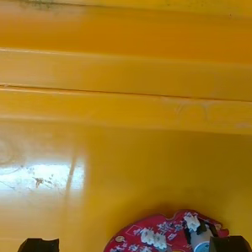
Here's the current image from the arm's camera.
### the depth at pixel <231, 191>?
Around 0.234 meters.

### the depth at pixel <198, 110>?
Around 0.126 meters.

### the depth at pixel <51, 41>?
Around 0.124 meters.

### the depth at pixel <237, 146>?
Around 0.215 meters.

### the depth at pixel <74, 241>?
Around 0.258 meters.

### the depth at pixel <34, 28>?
Around 0.136 meters.

